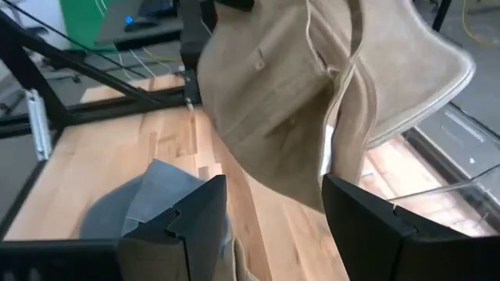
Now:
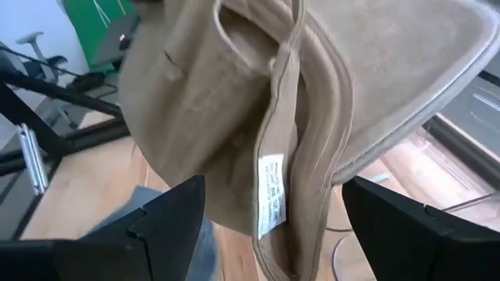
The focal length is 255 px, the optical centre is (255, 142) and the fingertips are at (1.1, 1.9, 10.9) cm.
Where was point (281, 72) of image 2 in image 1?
[346, 76]
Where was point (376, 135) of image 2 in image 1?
[394, 123]
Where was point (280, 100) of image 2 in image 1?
[342, 92]
